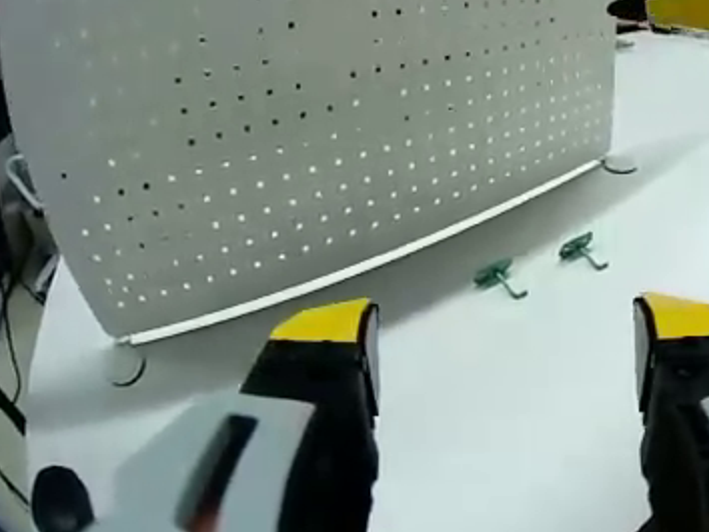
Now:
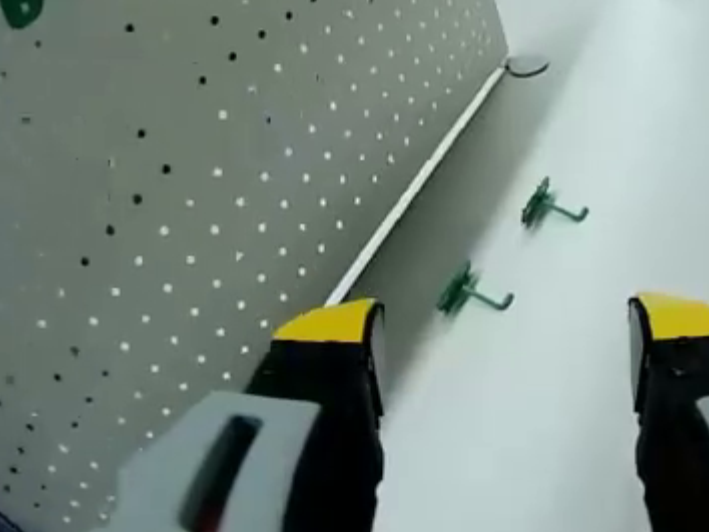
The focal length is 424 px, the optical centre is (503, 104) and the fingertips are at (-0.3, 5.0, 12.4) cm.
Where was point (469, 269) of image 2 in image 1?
[508, 265]
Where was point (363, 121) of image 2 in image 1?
[467, 150]
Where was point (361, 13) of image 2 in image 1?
[507, 75]
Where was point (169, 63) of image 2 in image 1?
[375, 47]
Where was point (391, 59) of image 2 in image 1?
[505, 118]
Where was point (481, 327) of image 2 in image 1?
[497, 302]
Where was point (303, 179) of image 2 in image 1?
[410, 165]
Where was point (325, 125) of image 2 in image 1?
[440, 139]
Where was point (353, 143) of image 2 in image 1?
[453, 160]
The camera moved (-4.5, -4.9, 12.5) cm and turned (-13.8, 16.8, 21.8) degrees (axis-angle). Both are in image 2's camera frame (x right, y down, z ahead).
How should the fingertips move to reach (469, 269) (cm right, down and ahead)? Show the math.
Match in image 1: (508, 265)
Lens distortion: small
Corrected for the turn = (508, 265) rotated by (13.8, -16.8, -21.8) degrees = (426, 170)
Disparity in y = 170 - 269 = -99 px
Pixels from centre = 170 - 104 = 66 px
Depth = (focal length × move down - pixels from centre × move ahead) / disparity = (424 × (-4.9) - 66 × 12.5) / (-99) = (-2077.6 - 825) / (-99) = -2902.6 / (-99) = 29.3 cm
Right of the camera ≈ -2.5 cm
Down from the camera ≈ 12.1 cm
From the fingertips = (right, down, depth) - fingertips = (-2.5, 12.1, 29.3) - (-0.3, 5.0, 12.4) = (-2.2, 7.1, 16.9) cm
Is that point where the fingertips would close? no
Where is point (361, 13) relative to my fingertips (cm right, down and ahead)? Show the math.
Match in image 1: (507, 75)
Lens distortion: too large to triangulate
Depth ≈ 31.5 cm
Right of the camera ≈ -11.2 cm
Down from the camera ≈ -7.2 cm
From the fingertips = (right, down, depth) - fingertips = (-11.2, -7.2, 31.5) - (-0.3, 5.0, 12.4) = (-10.9, -12.2, 19.1) cm
Is that point where the fingertips would close? no
